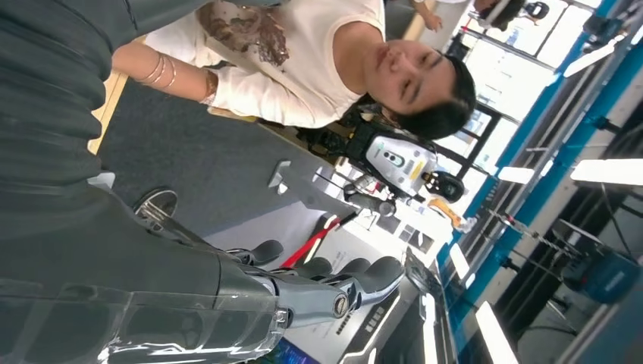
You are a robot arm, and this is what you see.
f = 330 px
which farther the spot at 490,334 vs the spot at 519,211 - The spot at 519,211
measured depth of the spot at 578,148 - 3.83 m
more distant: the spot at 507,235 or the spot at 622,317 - The spot at 507,235
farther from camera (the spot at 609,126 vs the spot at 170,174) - The spot at 609,126
